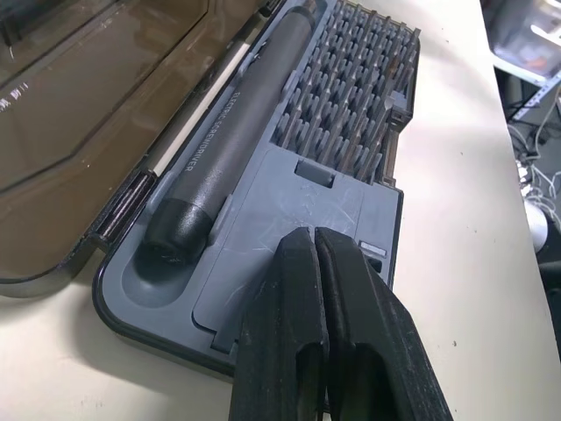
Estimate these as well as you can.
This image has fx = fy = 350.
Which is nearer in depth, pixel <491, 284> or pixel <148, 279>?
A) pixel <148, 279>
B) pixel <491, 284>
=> A
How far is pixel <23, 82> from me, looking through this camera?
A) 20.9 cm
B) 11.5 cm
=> B
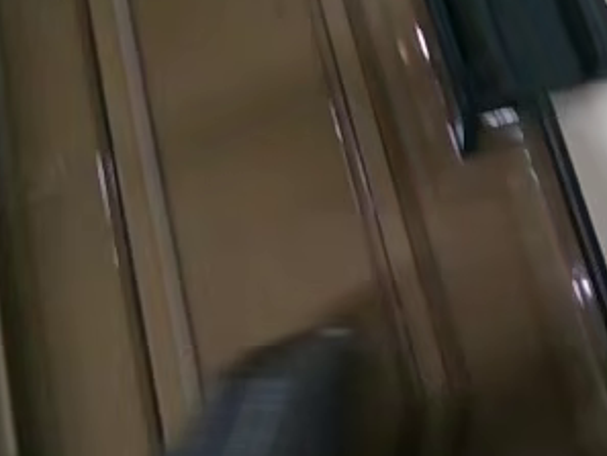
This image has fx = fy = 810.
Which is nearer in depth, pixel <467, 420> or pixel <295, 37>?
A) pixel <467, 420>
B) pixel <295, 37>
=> A
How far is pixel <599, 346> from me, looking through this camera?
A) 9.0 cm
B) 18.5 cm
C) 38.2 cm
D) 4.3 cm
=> A
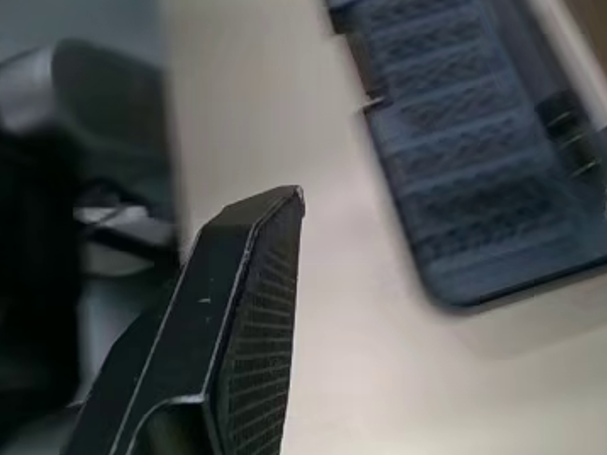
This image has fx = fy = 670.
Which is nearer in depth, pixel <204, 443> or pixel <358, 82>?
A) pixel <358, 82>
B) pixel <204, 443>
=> B
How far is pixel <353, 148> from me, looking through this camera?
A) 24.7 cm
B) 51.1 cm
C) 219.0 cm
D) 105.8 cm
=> A
